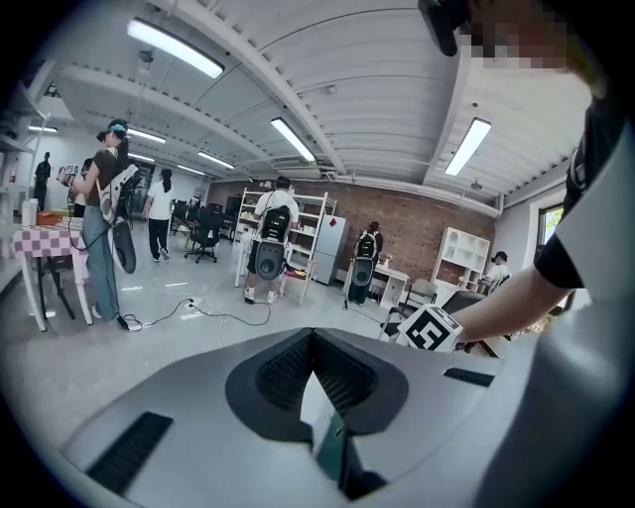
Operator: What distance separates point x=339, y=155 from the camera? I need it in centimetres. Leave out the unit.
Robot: 288.1
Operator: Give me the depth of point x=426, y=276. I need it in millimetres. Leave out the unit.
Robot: 2803
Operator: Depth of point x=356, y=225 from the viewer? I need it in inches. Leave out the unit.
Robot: 137.2
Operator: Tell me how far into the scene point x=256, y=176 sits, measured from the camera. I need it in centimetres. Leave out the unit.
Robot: 461.1
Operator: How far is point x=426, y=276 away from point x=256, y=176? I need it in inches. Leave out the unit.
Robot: 225.0
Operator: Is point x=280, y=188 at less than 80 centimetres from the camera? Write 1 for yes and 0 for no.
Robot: 0
